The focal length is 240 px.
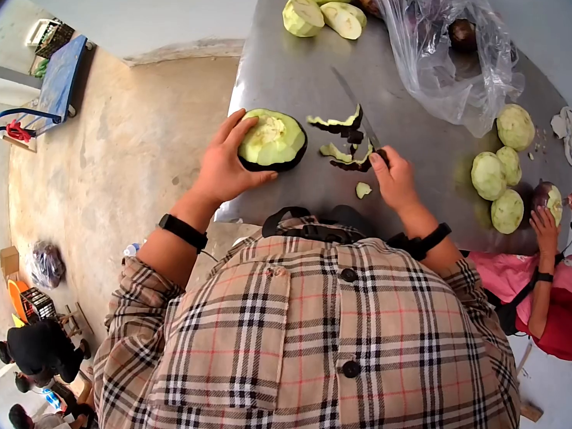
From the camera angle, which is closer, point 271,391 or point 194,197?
point 271,391

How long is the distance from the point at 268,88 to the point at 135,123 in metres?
1.255

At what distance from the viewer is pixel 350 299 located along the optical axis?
160 mm

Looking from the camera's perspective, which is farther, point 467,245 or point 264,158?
point 467,245

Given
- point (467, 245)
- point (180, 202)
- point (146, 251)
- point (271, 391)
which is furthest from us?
point (467, 245)

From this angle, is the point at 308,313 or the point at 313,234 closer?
the point at 308,313

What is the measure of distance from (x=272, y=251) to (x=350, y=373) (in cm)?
16.5

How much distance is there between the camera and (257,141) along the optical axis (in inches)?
13.10

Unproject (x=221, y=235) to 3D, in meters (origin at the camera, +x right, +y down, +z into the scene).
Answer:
(-0.360, 0.117, 1.284)

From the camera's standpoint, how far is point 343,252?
0.203 meters

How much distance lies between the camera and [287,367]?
13.0 cm

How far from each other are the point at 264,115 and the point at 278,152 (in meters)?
0.071

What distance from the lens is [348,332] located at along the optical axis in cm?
14.5

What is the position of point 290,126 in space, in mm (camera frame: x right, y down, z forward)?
(7, -133, 340)

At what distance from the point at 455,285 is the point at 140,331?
1.357 ft

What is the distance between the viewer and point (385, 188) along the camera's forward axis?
0.341 metres

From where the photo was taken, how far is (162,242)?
0.910ft

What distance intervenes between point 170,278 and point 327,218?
0.946 feet

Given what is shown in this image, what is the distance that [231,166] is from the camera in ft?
1.045

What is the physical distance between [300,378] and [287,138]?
0.995 ft

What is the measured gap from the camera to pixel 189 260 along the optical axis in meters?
0.311

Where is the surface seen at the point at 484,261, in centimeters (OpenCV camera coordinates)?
(84.0, 19.3, 72.6)

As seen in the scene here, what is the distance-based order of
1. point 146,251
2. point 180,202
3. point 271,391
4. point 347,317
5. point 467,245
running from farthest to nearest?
point 467,245, point 180,202, point 146,251, point 347,317, point 271,391
